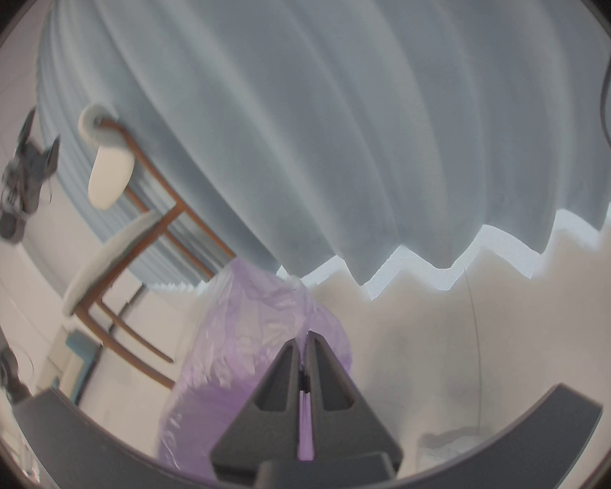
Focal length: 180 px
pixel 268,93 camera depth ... 20.4 centimetres.
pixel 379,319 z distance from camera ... 34.2 centimetres.
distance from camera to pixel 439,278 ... 32.5 centimetres.
